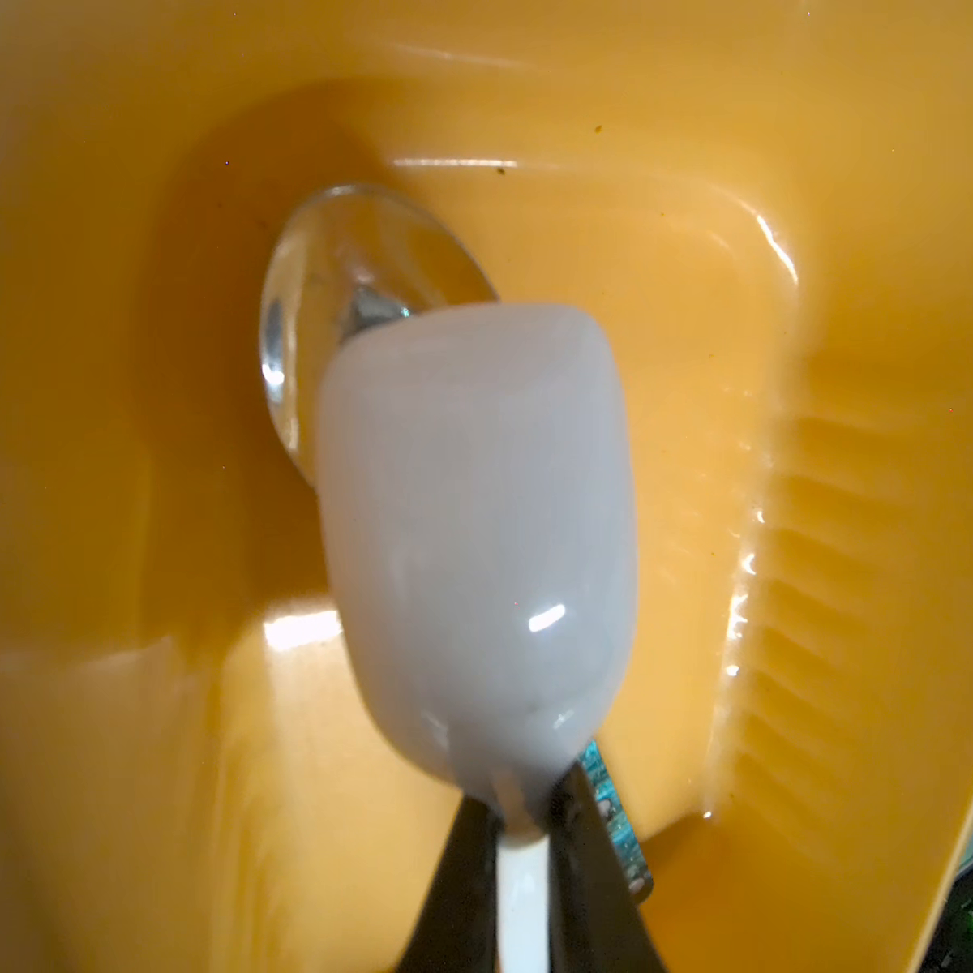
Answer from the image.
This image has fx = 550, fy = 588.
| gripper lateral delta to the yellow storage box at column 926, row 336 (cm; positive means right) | +8.6 |
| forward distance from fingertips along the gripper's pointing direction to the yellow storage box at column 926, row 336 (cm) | 5.3 |
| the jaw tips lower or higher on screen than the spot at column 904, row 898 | higher |
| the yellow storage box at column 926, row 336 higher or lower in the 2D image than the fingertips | higher |
